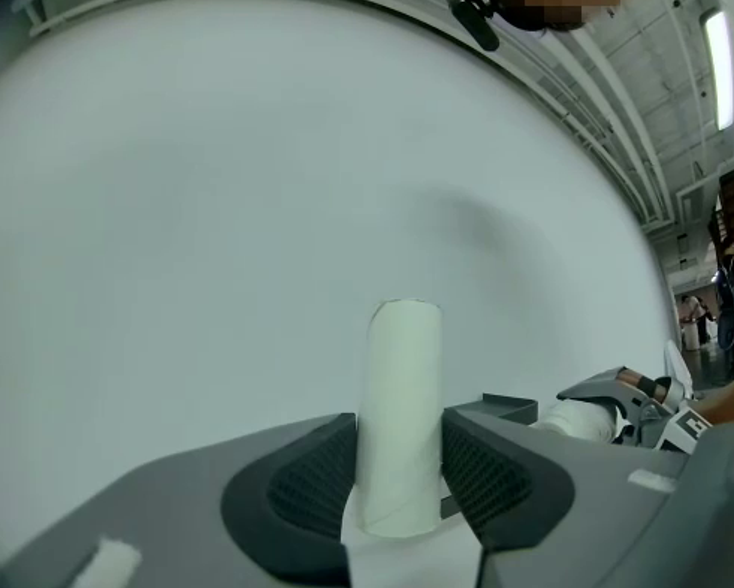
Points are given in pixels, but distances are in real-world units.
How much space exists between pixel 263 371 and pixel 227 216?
0.570ft

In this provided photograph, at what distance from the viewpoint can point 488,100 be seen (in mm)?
574

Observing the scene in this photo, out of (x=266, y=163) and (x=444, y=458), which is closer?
(x=444, y=458)

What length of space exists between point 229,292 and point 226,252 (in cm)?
4.5

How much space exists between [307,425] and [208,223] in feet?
0.82

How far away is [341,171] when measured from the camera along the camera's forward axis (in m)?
0.29

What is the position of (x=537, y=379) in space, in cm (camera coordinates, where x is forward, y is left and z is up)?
(30.3, -28.6, -14.6)

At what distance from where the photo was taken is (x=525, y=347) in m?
0.31

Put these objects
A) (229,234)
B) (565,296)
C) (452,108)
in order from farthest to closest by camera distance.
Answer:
(452,108), (565,296), (229,234)

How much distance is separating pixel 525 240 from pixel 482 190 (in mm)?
137

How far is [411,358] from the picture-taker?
9.6 cm

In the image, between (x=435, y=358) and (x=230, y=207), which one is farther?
(x=230, y=207)

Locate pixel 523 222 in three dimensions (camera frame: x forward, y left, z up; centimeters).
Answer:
(40.6, -33.4, 16.0)

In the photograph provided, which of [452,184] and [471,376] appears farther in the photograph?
[452,184]

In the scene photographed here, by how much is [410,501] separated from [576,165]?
1.46 m

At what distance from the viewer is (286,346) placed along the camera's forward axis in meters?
0.22

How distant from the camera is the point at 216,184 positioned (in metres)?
0.24

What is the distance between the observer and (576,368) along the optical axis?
1.139 feet

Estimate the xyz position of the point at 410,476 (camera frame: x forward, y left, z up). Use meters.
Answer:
(0.073, -0.015, -0.072)

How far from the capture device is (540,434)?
0.172 feet

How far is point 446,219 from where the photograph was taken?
329mm

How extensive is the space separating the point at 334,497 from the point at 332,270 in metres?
0.21

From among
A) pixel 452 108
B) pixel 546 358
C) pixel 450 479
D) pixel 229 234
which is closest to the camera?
pixel 450 479
